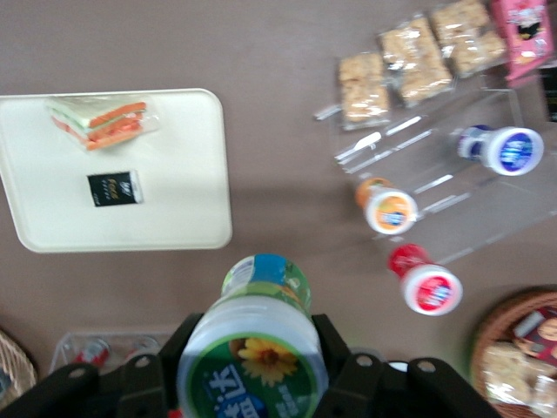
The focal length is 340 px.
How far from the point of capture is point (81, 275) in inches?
24.47

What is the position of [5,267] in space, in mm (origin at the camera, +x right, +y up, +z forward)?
(-515, -108, 618)

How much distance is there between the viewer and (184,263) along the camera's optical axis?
0.611 m

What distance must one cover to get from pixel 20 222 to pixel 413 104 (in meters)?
0.686

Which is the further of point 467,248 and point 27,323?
point 27,323

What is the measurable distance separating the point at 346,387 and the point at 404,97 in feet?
1.532

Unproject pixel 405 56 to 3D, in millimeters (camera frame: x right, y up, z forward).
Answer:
(174, 218, 473)

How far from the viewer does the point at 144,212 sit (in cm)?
58.1

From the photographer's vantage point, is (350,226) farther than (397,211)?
Yes

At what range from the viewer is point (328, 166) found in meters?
0.554

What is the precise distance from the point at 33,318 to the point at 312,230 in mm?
572

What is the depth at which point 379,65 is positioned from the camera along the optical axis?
479 millimetres

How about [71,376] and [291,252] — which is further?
[291,252]

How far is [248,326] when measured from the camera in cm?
11.6

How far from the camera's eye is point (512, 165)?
381 millimetres

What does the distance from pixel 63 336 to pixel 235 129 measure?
1.773 ft

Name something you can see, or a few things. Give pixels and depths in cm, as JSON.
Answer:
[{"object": "green gum", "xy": [255, 347], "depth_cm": 11.6}]

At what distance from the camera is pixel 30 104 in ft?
1.744
